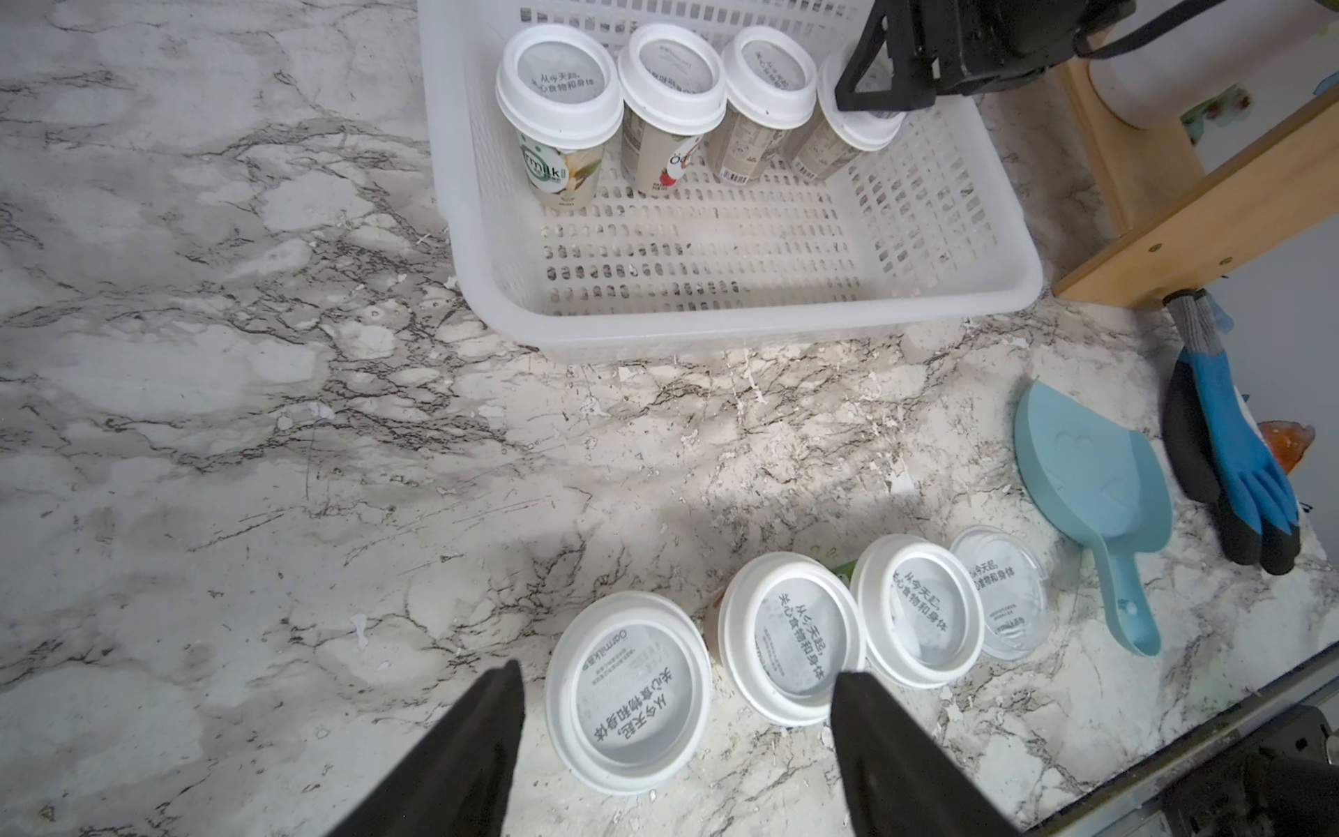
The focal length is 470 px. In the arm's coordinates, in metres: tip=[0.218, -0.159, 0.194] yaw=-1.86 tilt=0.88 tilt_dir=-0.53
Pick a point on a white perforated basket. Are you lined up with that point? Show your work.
White perforated basket: pixel (725, 324)
Spot straight below the gripper: (603, 658)
Offset right in the image ≈ 0.046 m
Offset up in the image ≈ 0.135 m
Image right, in the arm's axes = (cos(yaw), sin(yaw)) = (cos(-1.86), sin(-1.86)) = (-0.285, -0.958)
Image up, in the arm's axes = (-sin(yaw), cos(yaw)) = (0.958, -0.285)
Move = offset right * image right + offset up * image up = 0.046 * (-0.285, -0.958) + 0.135 * (0.958, -0.285) = (0.116, -0.083) m
Target = tip + move = (0.218, -0.159) + (0.116, -0.083) = (0.334, -0.242) m
Length of the move = sqrt(0.116^2 + (-0.083)^2) = 0.143 m
Lined up (within 0.02 m)? 0.143 >= 0.02, so no
